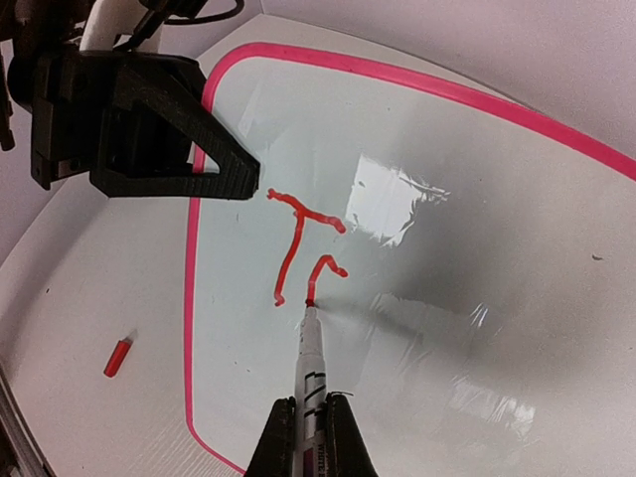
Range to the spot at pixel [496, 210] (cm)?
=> Its depth is about 10.4 centimetres.
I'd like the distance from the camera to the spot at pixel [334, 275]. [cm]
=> 13.8 centimetres from the camera.
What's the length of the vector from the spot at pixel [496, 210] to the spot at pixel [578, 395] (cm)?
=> 9.2 centimetres
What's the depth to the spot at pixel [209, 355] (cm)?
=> Roughly 18.9 centimetres.
